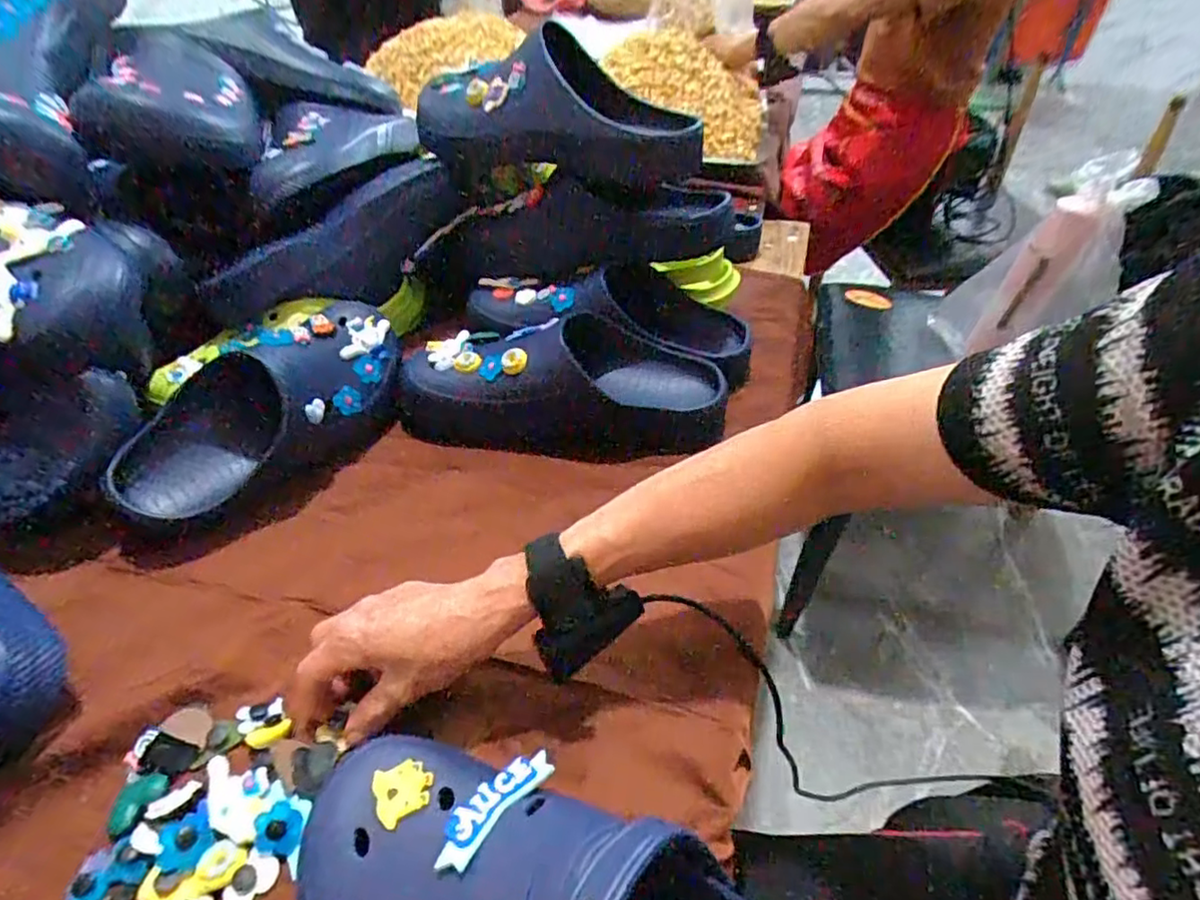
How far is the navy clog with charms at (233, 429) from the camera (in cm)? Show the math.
Opposite edges: (102, 483), (400, 346)
Real span ≈ 28.4 cm
Span in the image = sqrt((400 - 102)^2 + (483 - 346)^2) = 328 px
Focal length ≈ 620 px
Depth = focal length * real span / span in the image = 620 * 28.4 / 328 = 53.7 cm
